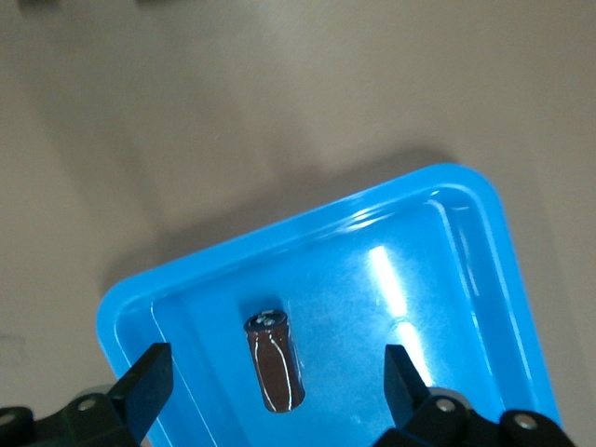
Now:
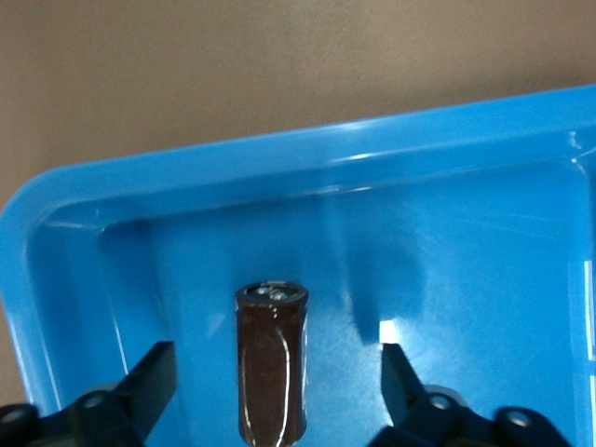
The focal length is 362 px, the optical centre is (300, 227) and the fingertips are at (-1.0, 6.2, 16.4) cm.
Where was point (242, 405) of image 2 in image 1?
[262, 389]
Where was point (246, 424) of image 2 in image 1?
[267, 399]
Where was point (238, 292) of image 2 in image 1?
[245, 325]
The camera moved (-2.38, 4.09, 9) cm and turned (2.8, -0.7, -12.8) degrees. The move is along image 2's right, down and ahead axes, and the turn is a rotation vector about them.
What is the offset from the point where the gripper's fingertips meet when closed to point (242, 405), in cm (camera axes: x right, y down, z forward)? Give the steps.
Same point in image 1: (262, 389)
Lens distortion: small, but the parallax is too slight for a reliable depth
Depth: about 14.5 cm
Right of the camera = (x - centre x) * depth / focal length = (242 - 300) * 14.5 / 362 = -2.3 cm
Down from the camera = (y - centre y) * depth / focal length = (405 - 227) * 14.5 / 362 = 7.1 cm
From the fingertips = (right, down, depth) - fingertips = (-2.3, 7.1, 14.5) - (-1.0, 6.2, 16.4) = (-1.3, 0.9, -1.9) cm
Between the fingers? yes
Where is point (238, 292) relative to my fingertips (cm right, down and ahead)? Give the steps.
Same point in image 1: (245, 325)
Lens distortion: small
With the camera's turn undone = (245, 325) rotated by (-2.8, 0.7, 12.8) degrees = (226, 329)
Shift in y = 329 - 292 = 37 px
Pixels from centre = 329 - 227 = 102 px
Depth = (focal length * move down - pixels from centre * move ahead) / shift = (362 * 4.09 - 102 * 9) / 37 = (1480.58 - 918) / 37 = 562.58 / 37 = 15.2 cm
Right of the camera = (x - centre x) * depth / focal length = (238 - 300) * 15.2 / 362 = -2.6 cm
Down from the camera = (y - centre y) * depth / focal length = (292 - 227) * 15.2 / 362 = 2.7 cm
From the fingertips = (right, down, depth) - fingertips = (-2.6, 2.7, 15.2) - (-1.0, 6.2, 16.4) = (-1.6, -3.5, -1.2) cm
Between the fingers? no
